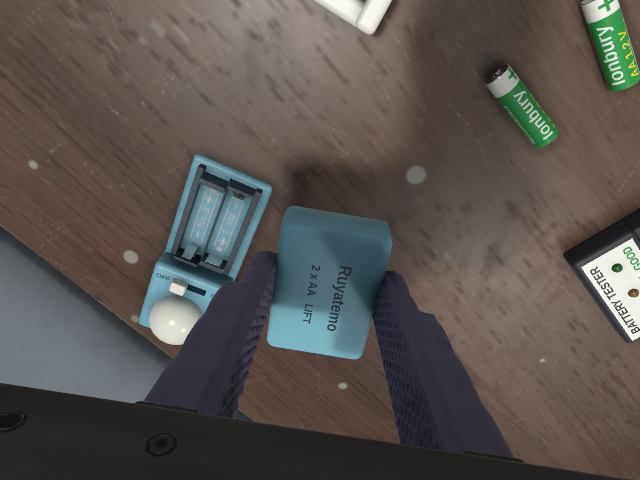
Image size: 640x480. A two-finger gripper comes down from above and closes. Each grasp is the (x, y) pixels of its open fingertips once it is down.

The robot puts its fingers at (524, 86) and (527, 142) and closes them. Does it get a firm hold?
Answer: No

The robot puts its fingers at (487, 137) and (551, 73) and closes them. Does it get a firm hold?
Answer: Yes

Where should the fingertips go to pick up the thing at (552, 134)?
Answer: [[490, 129], [548, 81]]

